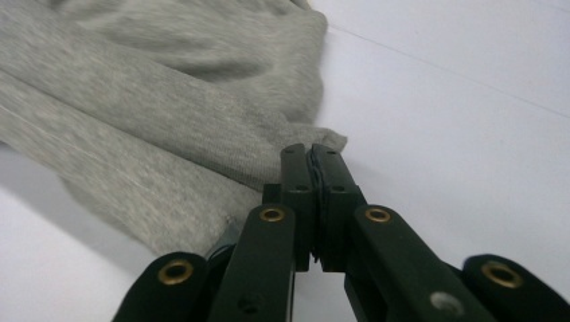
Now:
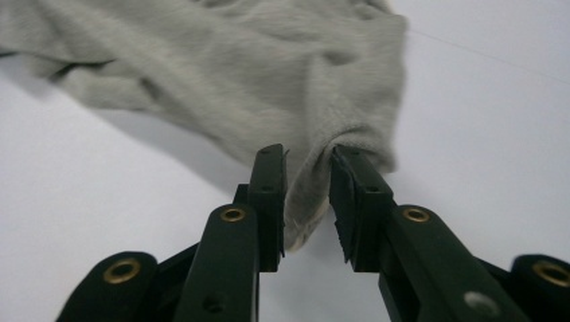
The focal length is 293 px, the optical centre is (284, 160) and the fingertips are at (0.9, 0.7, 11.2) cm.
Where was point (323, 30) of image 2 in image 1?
[218, 33]
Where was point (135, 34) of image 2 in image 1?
out of view
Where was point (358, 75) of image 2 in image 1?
[261, 95]
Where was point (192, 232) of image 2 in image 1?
out of view
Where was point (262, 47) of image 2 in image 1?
[139, 62]
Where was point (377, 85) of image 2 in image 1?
[283, 107]
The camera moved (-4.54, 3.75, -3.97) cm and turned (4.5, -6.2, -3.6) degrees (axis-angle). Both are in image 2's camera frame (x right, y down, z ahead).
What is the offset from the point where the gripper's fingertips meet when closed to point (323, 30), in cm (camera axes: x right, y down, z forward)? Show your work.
Match in image 1: (218, 33)
Lens distortion: small
With the camera's turn undone = (218, 33) rotated by (-4.5, 6.2, 3.6) degrees = (259, 59)
Parallax in x = 259 - 323 = -64 px
Pixels from centre = 259 - 284 = -25 px
Depth = (focal length * move right - pixels from centre * move ahead) / parallax = (293 * (-4.54) - (-25) * (-3.97)) / (-64) = (-1330.22 - 99.25) / (-64) = -1429.47 / (-64) = 22.3 cm
Right of the camera = (x - centre x) * depth / focal length = (323 - 284) * 22.3 / 293 = 3.0 cm
Down from the camera = (y - centre y) * depth / focal length = (30 - 160) * 22.3 / 293 = -9.9 cm
Offset = (right, down, depth) - fingertips = (3.0, -9.9, 22.3) - (0.9, 0.7, 11.2) = (2.1, -10.6, 11.1) cm
Would closing now pinch that exact spot? no
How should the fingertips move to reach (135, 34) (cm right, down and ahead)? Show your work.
Match in image 1: out of view, so can't triangulate
Estimated depth: about 21.1 cm
Right of the camera: about -10.9 cm
Down from the camera: about -9.2 cm
Offset = (right, down, depth) - fingertips = (-10.9, -9.2, 21.1) - (0.9, 0.7, 11.2) = (-11.8, -9.9, 9.9) cm
Would closing now pinch that exact spot? no
